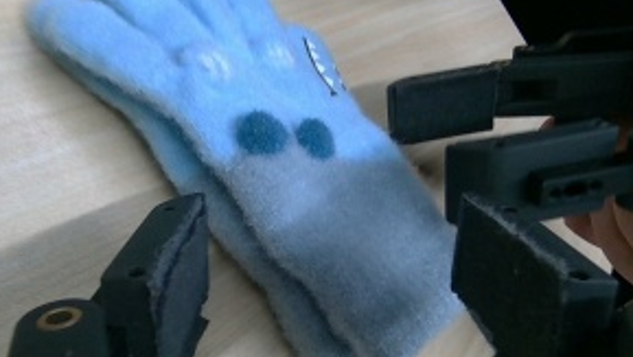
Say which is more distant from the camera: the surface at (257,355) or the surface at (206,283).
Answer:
The surface at (257,355).
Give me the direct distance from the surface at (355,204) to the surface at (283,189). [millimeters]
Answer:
23 millimetres.
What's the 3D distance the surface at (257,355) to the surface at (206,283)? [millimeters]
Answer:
38 millimetres.
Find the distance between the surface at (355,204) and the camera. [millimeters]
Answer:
114 millimetres.
